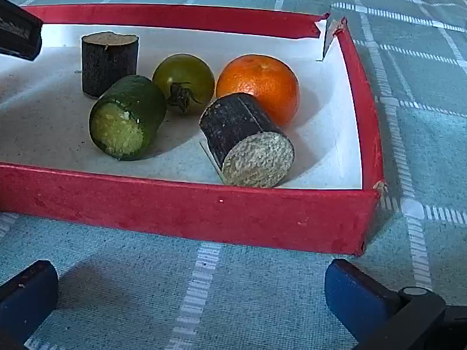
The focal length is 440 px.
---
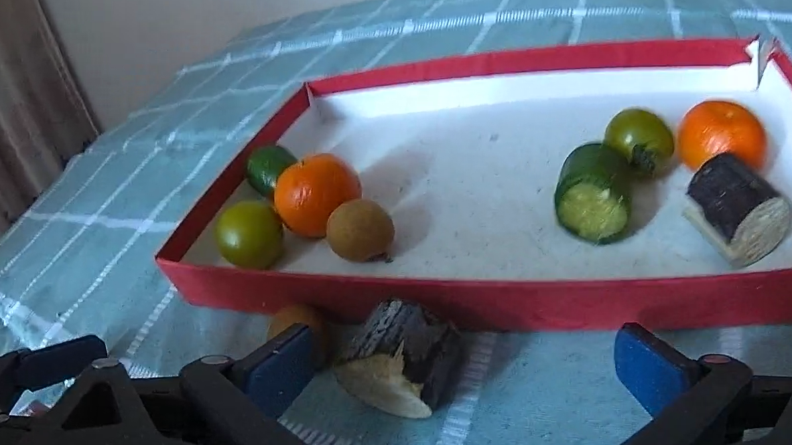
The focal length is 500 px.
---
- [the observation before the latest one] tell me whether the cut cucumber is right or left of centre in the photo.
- Left
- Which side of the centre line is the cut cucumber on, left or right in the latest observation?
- Right
